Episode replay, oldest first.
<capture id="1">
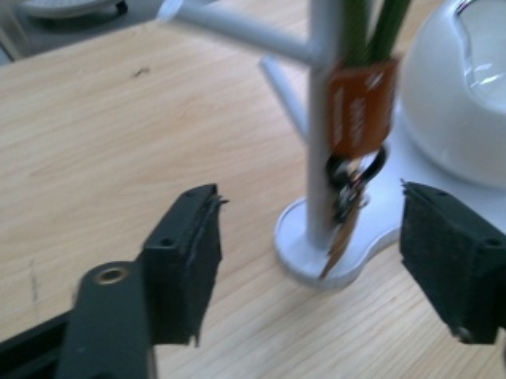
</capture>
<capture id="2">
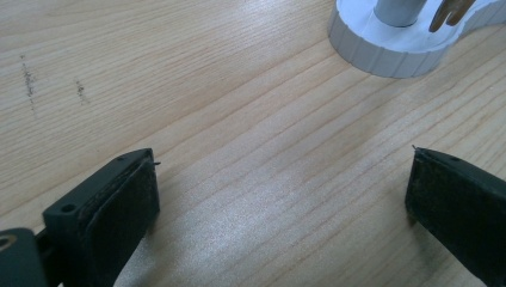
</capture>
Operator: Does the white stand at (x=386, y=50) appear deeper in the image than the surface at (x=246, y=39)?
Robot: nope
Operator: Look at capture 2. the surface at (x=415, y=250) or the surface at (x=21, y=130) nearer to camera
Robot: the surface at (x=415, y=250)
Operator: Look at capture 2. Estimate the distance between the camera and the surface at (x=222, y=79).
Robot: 12.3 cm
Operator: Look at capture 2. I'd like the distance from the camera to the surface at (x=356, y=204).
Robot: 9.6 cm
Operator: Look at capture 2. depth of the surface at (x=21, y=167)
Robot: 10.4 cm
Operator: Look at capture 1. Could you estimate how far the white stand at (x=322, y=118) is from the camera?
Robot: 13.0 cm
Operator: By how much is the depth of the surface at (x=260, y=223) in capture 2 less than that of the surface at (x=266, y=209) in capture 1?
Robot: 14.8 cm
